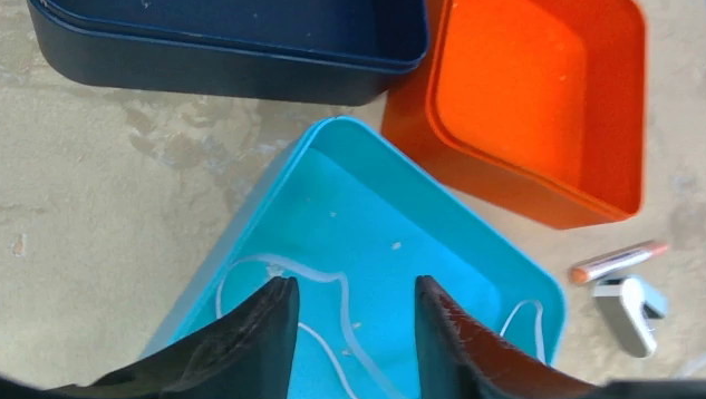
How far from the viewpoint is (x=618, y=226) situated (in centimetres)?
39.9

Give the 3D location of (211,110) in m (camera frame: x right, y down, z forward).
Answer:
(-0.076, -0.048, 0.263)

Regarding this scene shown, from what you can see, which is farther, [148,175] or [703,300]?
[703,300]

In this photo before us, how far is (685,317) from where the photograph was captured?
421mm

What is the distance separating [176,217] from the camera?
245 millimetres

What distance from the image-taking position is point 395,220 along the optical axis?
29.8 cm

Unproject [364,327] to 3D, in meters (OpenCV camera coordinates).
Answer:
(0.007, 0.074, 0.276)

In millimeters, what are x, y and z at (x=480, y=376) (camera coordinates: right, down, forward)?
(20, 27, 72)

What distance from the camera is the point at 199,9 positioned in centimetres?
26.8

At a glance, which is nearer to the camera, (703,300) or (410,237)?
(410,237)

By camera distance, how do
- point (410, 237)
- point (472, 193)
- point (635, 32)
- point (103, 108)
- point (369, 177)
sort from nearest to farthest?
point (103, 108), point (369, 177), point (410, 237), point (472, 193), point (635, 32)

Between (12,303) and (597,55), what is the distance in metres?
0.443

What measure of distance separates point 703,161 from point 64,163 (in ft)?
1.848

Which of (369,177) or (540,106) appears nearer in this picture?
(369,177)

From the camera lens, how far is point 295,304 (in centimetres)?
13.6

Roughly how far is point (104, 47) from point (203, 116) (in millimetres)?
64

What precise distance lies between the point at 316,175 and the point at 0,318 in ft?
0.523

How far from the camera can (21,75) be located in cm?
22.7

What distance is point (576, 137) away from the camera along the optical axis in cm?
39.1

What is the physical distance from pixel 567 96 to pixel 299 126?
0.244m

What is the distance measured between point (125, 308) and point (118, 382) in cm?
17.6

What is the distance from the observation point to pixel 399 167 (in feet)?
0.818

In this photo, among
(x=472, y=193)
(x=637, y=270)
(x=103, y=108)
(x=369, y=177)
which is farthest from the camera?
(x=637, y=270)
